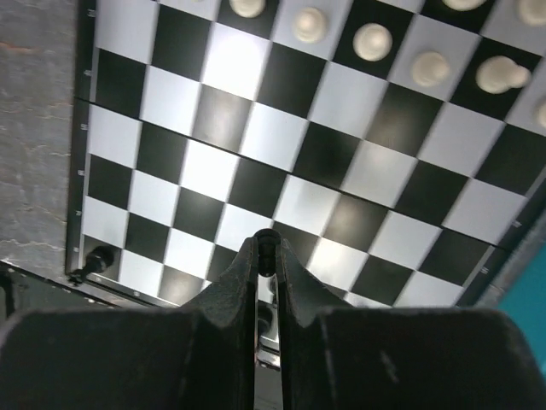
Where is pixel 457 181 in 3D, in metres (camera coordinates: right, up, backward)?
(0.102, 0.013, -0.182)

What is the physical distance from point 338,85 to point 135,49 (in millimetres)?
113

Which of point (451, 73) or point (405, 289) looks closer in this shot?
point (451, 73)

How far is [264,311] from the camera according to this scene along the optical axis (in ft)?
0.781

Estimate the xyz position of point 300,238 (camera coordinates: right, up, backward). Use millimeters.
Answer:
(18, -21, -211)

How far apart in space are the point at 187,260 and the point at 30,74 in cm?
16.0

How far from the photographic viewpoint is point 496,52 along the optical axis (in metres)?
0.156

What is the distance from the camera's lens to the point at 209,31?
173 mm

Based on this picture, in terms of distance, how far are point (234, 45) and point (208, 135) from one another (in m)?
0.051

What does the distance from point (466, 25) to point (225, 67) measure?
4.67 inches

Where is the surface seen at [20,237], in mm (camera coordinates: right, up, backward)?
(-207, -26, -272)

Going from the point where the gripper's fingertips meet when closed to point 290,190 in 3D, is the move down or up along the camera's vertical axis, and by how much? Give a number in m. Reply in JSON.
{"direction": "up", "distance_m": 0.027}

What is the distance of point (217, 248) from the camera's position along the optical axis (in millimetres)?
224

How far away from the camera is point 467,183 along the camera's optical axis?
7.15 inches

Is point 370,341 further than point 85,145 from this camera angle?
No

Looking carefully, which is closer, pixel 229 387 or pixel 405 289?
pixel 229 387

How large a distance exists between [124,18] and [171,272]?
0.160m

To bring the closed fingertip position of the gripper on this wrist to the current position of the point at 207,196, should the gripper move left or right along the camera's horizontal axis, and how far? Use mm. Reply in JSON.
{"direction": "left", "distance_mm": 38}

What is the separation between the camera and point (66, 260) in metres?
0.252

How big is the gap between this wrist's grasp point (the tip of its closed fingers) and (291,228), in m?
0.062

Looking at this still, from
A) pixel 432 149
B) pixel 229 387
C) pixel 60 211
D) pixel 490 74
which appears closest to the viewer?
pixel 229 387

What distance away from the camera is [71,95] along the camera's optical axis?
0.713 ft

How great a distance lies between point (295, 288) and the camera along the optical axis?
9.1 cm

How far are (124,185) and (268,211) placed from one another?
0.317 ft

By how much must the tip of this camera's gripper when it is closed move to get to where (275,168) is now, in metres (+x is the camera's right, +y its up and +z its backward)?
(0.005, 0.040, -0.047)

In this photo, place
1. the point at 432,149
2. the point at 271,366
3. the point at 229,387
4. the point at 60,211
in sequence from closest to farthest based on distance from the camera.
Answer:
the point at 229,387 → the point at 432,149 → the point at 60,211 → the point at 271,366

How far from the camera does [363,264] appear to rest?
21.1cm
